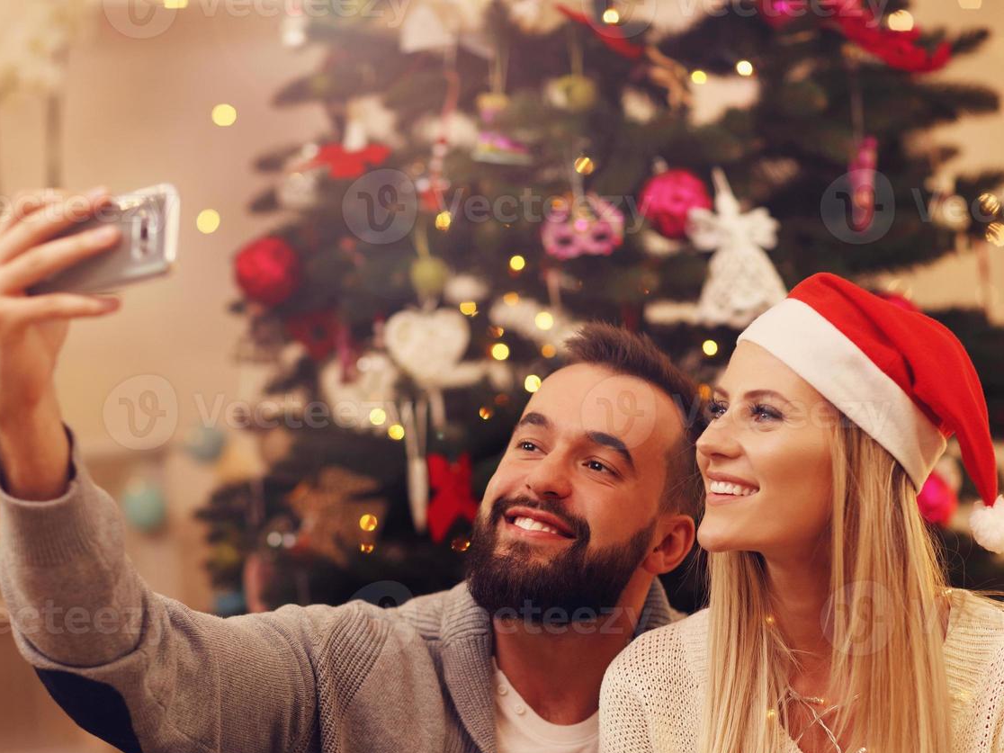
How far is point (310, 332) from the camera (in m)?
2.25
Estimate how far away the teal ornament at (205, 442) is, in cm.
286.1
